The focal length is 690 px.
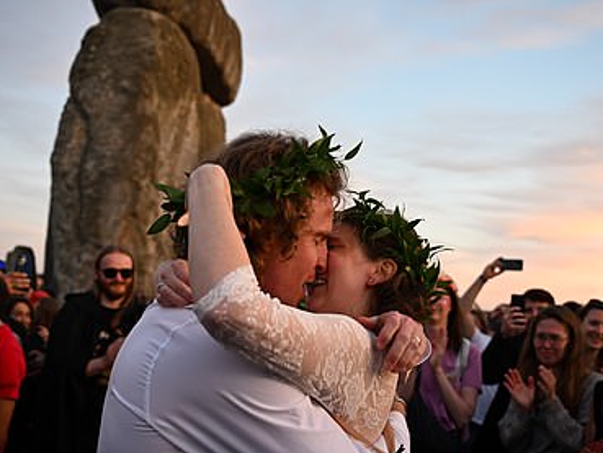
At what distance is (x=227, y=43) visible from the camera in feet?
44.1

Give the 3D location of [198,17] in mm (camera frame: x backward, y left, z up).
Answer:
(-12059, 1744, 3554)

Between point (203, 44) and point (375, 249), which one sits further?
point (203, 44)

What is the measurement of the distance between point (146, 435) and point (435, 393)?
3643mm

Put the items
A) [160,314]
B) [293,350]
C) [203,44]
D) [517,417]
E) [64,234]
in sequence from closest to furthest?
[293,350]
[160,314]
[517,417]
[64,234]
[203,44]

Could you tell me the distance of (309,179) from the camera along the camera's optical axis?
1.68 meters

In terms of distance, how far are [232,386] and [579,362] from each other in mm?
3840

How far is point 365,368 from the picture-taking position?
1.48 meters

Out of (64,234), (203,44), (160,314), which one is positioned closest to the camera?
(160,314)

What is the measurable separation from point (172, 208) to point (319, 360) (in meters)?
0.66

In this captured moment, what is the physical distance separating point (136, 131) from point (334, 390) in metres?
9.68

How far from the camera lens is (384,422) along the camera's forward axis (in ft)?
5.06

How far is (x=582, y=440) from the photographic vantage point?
4.02 metres

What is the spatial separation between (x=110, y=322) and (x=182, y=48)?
310 inches

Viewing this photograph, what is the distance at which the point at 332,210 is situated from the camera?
5.82ft

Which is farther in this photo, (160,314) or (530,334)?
(530,334)

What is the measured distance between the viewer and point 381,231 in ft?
6.55

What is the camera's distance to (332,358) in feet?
4.58

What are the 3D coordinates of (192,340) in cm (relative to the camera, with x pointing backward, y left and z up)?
(-141, 22, -23)

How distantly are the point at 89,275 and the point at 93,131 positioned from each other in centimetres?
214

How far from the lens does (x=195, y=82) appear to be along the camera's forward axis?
11.9 metres

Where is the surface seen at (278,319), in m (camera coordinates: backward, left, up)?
(-1.30, 0.04, -0.18)

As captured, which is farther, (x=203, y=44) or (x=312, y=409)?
(x=203, y=44)
